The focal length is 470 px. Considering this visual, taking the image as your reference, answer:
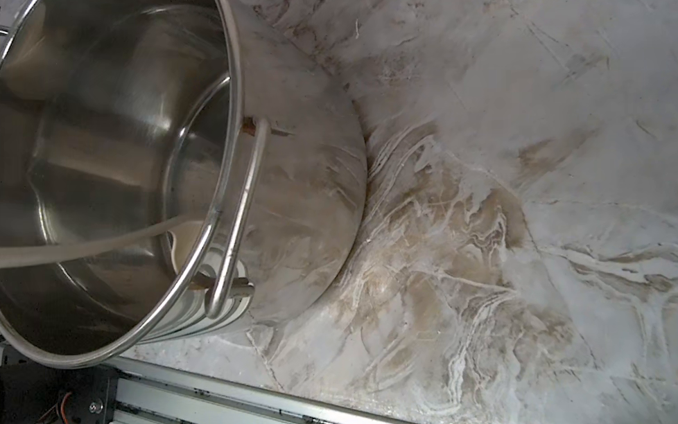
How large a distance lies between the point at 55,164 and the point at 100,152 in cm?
3.7

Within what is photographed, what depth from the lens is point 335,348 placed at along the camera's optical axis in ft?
1.290

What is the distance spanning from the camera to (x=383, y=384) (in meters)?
0.367

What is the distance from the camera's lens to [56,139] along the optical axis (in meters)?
0.418

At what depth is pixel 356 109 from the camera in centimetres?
41.1

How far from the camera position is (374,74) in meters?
0.406

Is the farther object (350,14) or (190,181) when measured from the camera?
(190,181)

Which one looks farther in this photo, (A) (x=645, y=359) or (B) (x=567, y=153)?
(B) (x=567, y=153)

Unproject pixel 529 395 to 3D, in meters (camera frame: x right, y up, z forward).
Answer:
(0.133, -0.119, 0.309)

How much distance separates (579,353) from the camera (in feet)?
0.969

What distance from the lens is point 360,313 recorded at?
1.264 feet

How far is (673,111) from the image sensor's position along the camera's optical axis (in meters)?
0.283

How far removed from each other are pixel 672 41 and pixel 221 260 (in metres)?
0.314

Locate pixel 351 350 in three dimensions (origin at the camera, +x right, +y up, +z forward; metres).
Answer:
(0.012, -0.107, 0.385)

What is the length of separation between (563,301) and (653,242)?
67 millimetres

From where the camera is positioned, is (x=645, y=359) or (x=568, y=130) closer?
(x=645, y=359)

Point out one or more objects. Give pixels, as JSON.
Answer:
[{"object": "spoon", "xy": [80, 246]}]

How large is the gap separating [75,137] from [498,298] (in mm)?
374
